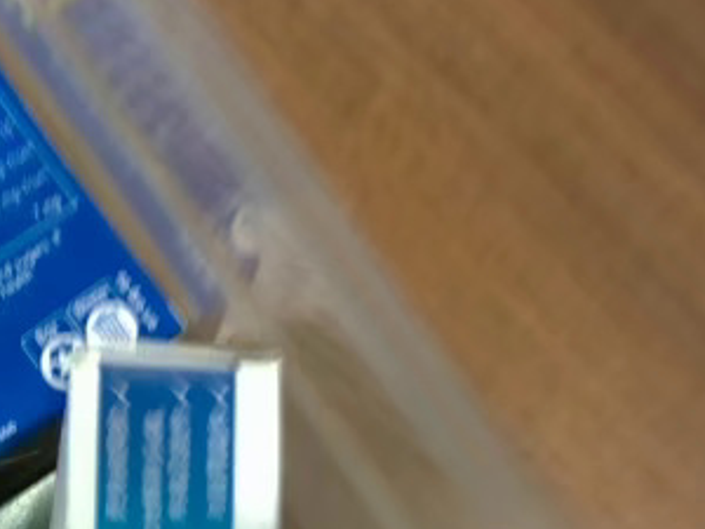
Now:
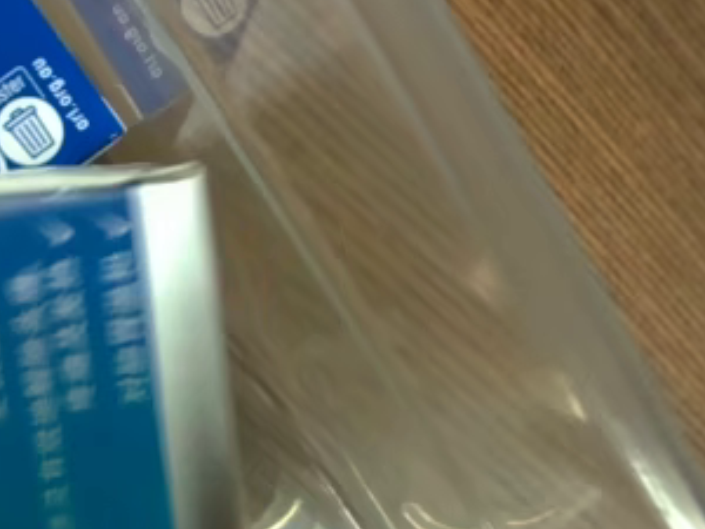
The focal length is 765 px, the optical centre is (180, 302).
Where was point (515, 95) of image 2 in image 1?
[506, 327]
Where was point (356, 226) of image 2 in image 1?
[369, 431]
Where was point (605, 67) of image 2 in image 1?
[583, 307]
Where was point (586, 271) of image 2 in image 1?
[577, 481]
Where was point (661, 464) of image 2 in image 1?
out of view
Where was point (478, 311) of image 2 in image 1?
[479, 512]
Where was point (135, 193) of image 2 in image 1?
moved
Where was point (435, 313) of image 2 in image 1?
[441, 512]
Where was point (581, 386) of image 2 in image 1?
out of view
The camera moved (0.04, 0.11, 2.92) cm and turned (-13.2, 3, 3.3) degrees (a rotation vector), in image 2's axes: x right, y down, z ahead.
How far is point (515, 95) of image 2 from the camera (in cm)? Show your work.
Same point in image 1: (506, 327)
Lens distortion: small
With the camera's turn undone = (506, 327) rotated by (13.2, -3, -3.3) degrees = (462, 132)
Shift in x = 462 - 515 = -53 px
Pixels from centre = 462 - 180 = 282 px
Depth = (focal length * move right - pixels from centre * move ahead) / shift = (765 * 0.04 - 282 * 2.92) / (-53) = (30.6 - 823.44) / (-53) = -792.84 / (-53) = 15.0 cm
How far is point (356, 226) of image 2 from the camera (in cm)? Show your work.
Same point in image 1: (369, 431)
Lens distortion: small
With the camera's turn undone = (369, 431) rotated by (13.2, -3, -3.3) degrees = (327, 243)
Shift in x = 327 - 356 = -29 px
Pixels from centre = 327 - 180 = 147 px
Depth = (focal length * move right - pixels from centre * move ahead) / shift = (765 * 0.04 - 147 * 2.92) / (-29) = (30.6 - 429.24) / (-29) = -398.64 / (-29) = 13.7 cm
